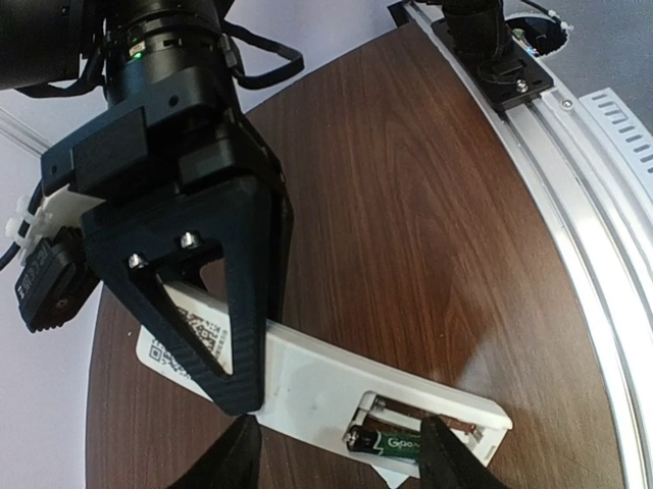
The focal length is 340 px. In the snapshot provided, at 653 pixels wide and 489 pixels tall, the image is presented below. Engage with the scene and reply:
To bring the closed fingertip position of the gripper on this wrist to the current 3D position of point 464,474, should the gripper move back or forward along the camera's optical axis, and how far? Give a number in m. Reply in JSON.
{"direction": "back", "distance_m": 0.033}

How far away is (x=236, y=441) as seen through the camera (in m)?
0.07

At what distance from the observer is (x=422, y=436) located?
8.9cm

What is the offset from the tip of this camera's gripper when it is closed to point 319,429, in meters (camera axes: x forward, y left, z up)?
(0.020, 0.007, -0.010)

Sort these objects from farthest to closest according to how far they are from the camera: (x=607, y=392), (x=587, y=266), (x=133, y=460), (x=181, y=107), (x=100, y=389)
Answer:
(x=100, y=389), (x=133, y=460), (x=587, y=266), (x=607, y=392), (x=181, y=107)

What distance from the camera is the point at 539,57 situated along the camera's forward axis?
0.27 meters

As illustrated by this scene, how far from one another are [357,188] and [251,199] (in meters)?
0.24

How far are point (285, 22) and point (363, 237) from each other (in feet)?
1.25

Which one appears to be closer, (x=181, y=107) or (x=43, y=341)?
(x=181, y=107)

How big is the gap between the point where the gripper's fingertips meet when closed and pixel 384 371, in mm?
32

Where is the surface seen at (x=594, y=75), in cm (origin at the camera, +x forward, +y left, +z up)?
(23.5, -25.0, 17.3)

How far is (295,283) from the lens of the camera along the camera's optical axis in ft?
1.05

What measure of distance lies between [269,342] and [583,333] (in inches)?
7.72

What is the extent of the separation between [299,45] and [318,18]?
0.174ft

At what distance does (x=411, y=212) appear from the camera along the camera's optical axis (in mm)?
286

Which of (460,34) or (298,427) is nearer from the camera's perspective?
(298,427)

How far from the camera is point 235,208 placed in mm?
94

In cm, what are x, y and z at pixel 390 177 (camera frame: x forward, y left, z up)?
(31.4, -5.2, 7.2)

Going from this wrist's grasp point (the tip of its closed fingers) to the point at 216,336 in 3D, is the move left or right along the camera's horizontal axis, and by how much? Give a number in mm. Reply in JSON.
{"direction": "left", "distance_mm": 43}

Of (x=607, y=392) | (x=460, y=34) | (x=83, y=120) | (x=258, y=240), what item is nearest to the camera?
(x=258, y=240)

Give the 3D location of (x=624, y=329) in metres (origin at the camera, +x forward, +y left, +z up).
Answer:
(0.164, -0.187, -0.048)

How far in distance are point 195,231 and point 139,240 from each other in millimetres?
20

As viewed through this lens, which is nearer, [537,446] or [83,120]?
[537,446]

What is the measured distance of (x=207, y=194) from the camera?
9.3 centimetres

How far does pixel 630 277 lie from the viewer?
0.568 feet

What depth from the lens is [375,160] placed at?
33.2 cm

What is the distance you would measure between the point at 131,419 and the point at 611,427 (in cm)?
51.8
